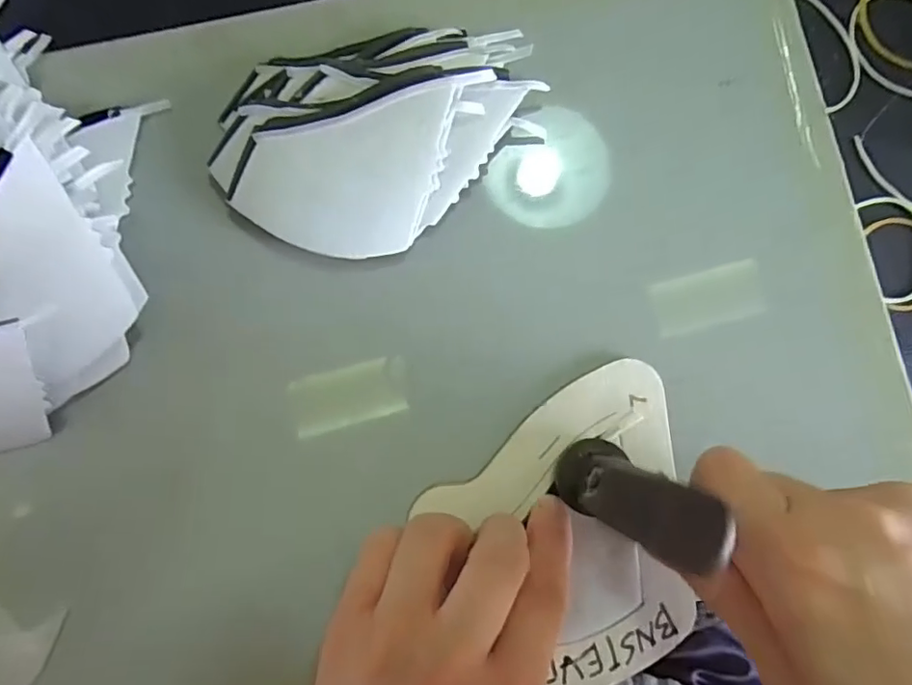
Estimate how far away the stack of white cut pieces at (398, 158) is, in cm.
22.8
